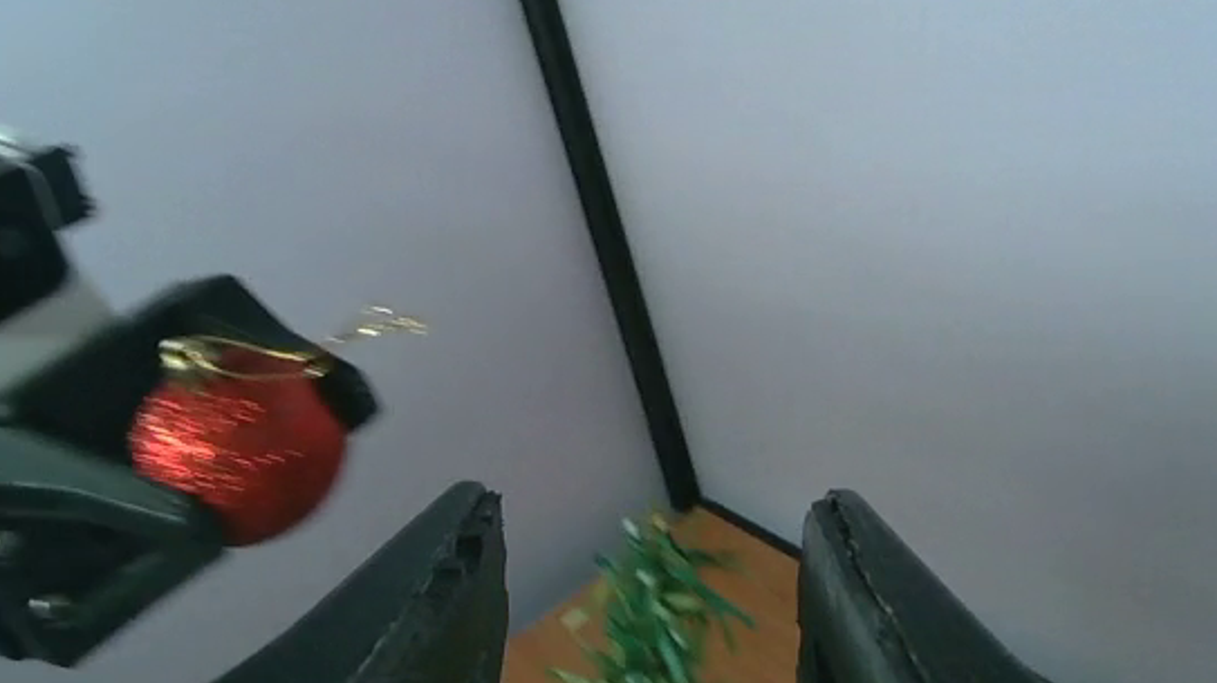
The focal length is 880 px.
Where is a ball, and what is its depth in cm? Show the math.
Location: (238, 451)
Edges: (142, 403), (338, 474)
Size in the image = sqrt((338 - 142)^2 + (474 - 403)^2) = 208 px
Real size: about 4.9 cm
Distance = focal length * real size / size in the image = 880 * 4.9 / 208 = 20.7 cm
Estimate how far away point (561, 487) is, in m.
0.95
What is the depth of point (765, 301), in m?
0.78
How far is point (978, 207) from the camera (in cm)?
56.2
